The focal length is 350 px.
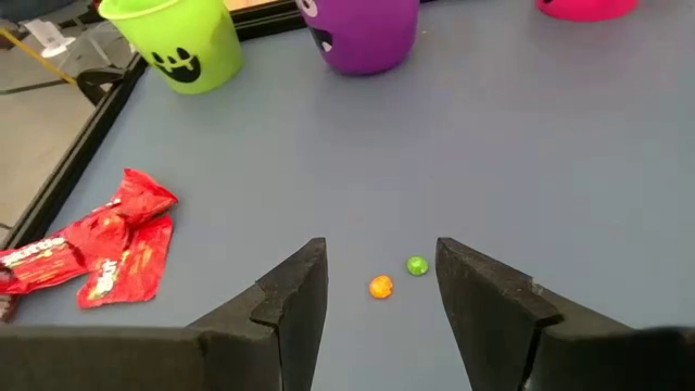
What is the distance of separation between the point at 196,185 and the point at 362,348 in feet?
0.79

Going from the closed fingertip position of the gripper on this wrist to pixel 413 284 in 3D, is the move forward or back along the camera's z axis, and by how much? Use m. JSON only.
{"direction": "forward", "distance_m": 0.145}

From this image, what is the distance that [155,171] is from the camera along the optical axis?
0.39m

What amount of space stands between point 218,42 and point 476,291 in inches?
18.43

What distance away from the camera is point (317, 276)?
0.09 metres

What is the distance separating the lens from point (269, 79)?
1.498 feet

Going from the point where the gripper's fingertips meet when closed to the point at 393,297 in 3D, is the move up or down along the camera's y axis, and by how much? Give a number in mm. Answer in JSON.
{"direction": "down", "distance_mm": 50}

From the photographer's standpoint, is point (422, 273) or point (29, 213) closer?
point (422, 273)

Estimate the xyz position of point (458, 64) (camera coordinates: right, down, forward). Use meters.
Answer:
(0.124, -0.154, 0.400)

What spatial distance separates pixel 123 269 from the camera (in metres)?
0.30

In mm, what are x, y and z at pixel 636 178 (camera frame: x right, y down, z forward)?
(222, -16, 270)

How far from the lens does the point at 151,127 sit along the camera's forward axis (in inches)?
17.46

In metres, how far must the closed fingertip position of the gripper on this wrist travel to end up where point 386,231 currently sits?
0.18

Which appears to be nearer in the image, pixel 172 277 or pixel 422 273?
pixel 422 273

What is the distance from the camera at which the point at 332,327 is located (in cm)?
24.6

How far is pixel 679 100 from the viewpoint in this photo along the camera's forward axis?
1.010ft

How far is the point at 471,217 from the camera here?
0.28 meters

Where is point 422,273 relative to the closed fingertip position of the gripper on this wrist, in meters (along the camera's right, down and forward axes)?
(0.043, 0.035, 0.147)

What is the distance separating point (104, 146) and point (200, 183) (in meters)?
0.18

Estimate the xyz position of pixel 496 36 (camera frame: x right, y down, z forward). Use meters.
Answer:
(0.176, -0.196, 0.419)

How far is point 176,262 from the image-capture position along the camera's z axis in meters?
0.31

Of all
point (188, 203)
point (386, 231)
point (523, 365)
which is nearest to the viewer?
point (523, 365)

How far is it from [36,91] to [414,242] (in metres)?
3.36

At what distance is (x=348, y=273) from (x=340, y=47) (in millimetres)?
249

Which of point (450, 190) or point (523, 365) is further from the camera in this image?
point (450, 190)

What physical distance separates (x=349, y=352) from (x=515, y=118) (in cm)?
25.7

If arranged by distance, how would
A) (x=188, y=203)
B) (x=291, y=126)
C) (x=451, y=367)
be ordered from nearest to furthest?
(x=451, y=367), (x=188, y=203), (x=291, y=126)
